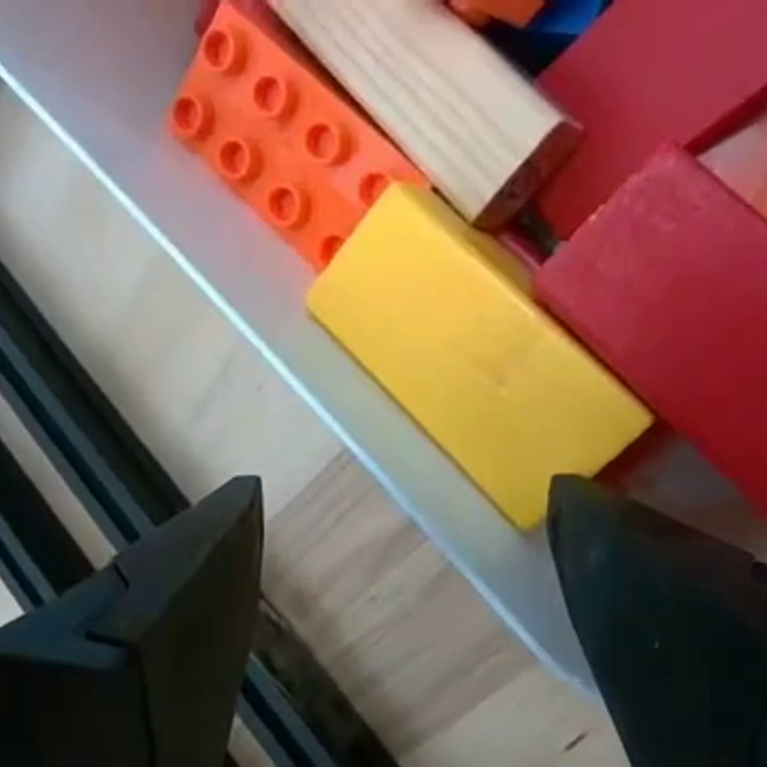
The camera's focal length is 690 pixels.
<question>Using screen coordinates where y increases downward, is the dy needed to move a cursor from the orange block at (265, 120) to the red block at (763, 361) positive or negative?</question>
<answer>Positive</answer>
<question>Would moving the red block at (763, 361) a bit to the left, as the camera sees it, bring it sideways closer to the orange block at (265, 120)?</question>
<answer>Yes</answer>
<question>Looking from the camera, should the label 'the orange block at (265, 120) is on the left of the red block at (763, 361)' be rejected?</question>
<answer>No</answer>
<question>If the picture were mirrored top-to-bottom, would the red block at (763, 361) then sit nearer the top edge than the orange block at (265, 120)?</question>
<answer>Yes</answer>
